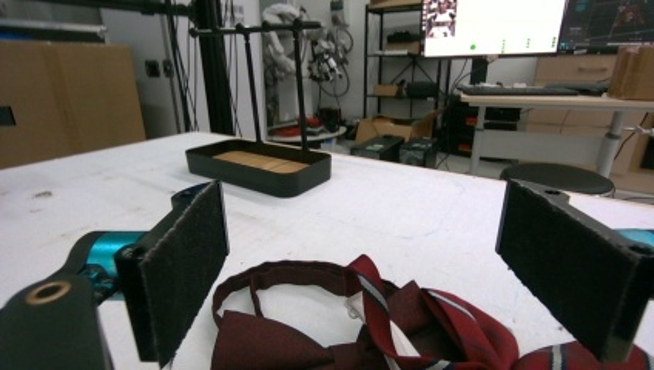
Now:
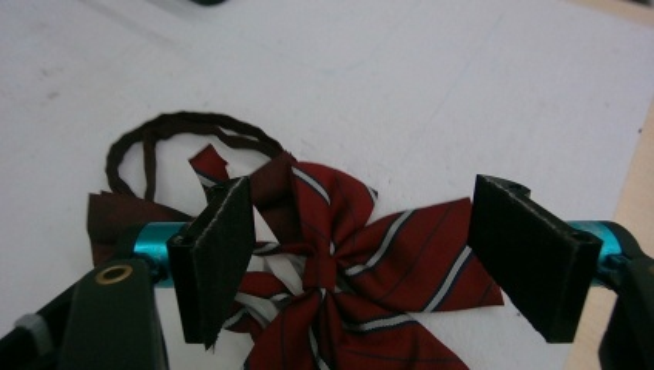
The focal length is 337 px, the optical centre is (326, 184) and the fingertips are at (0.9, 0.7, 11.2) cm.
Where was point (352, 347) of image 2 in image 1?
out of view
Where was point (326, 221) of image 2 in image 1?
[487, 341]
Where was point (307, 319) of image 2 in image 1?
out of view
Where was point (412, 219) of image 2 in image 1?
[567, 353]
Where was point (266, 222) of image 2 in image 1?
[412, 344]
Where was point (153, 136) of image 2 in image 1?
[257, 282]
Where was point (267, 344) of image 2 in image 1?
out of view
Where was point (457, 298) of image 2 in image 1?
out of view
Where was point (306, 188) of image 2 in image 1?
[454, 310]
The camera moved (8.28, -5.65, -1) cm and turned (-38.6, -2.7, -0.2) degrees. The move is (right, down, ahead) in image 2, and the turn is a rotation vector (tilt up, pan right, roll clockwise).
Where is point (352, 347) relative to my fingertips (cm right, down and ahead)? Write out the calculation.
Same point in image 1: out of view, so can't triangulate
Estimated depth ≈ 15.0 cm
Right of the camera = (x − centre x) × depth ÷ focal length = (352 − 326) × 15.0 ÷ 337 = 1.2 cm
Down from the camera = (y − centre y) × depth ÷ focal length = (347 − 184) × 15.0 ÷ 337 = 7.3 cm
Offset = (right, down, depth) − fingertips = (1.2, 7.3, 15.0) − (0.9, 0.7, 11.2) = (0.3, 6.6, 3.8) cm
Between the fingers? no
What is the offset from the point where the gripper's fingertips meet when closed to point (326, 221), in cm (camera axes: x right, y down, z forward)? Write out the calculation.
Same point in image 1: (487, 341)
Lens distortion: small
Corrected for the turn = (487, 341) rotated by (38.6, 2.7, 0.2) degrees = (495, 104)
Shift in x = 495 − 326 = 169 px
Pixels from centre = 495 − 326 = 169 px
Depth = (focal length × move right − pixels from centre × move ahead) ÷ shift = (337 × 8.28 − 169 × (-1)) ÷ 169 = (2790.36 − (-169)) ÷ 169 = 2959.36 ÷ 169 = 17.5 cm
Right of the camera = (x − centre x) × depth ÷ focal length = (326 − 326) × 17.5 ÷ 337 = 0.0 cm
Down from the camera = (y − centre y) × depth ÷ focal length = (221 − 184) × 17.5 ÷ 337 = 1.9 cm
Offset = (right, down, depth) − fingertips = (0.0, 1.9, 17.5) − (0.9, 0.7, 11.2) = (-0.9, 1.2, 6.3) cm
Between the fingers? no
